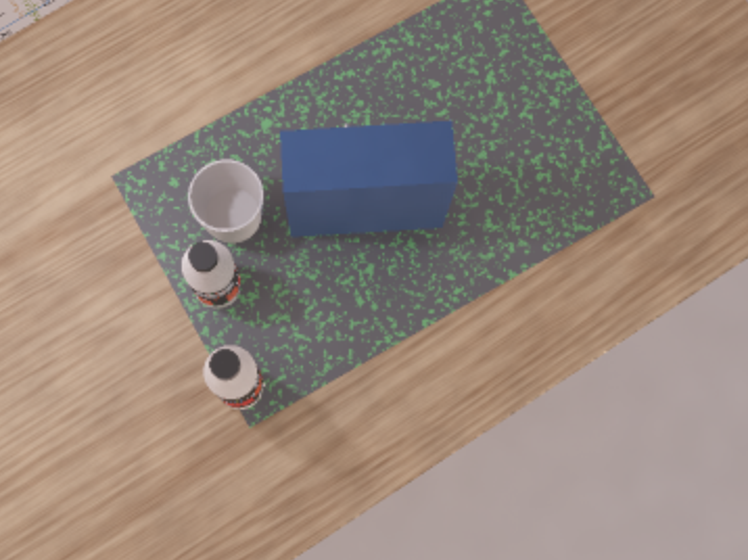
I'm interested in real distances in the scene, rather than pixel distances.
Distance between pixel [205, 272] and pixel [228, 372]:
12.4cm
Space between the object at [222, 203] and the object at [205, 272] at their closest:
1.5cm
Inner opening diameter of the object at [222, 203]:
7.7cm
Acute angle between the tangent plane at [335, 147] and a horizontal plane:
0°
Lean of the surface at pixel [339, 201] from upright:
0°
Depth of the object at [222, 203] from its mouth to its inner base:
7.4cm
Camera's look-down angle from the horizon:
77°
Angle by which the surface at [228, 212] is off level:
0°
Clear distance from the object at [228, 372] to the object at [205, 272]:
6.5cm
